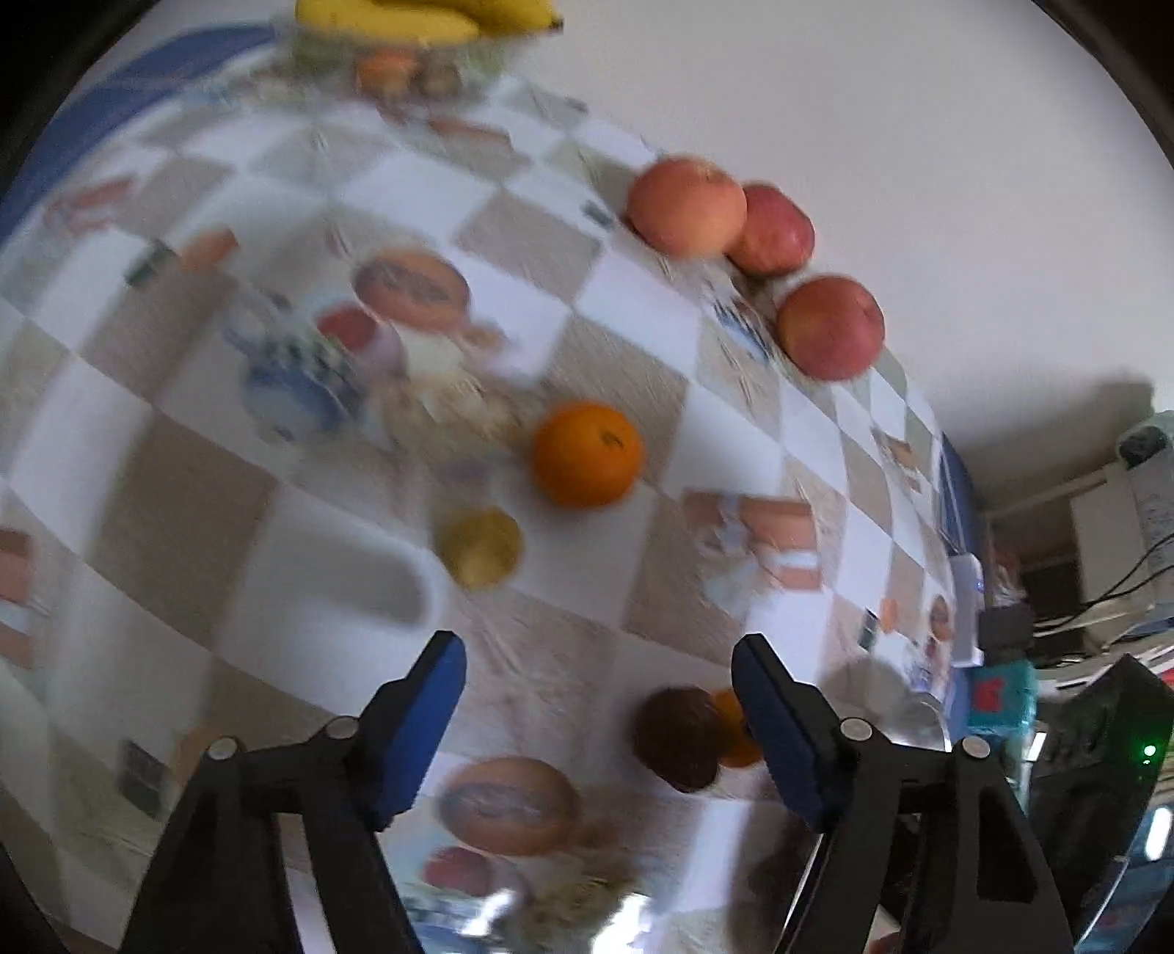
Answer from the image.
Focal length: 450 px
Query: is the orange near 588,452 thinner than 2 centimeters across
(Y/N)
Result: N.
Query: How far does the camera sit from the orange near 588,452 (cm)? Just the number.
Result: 14.5
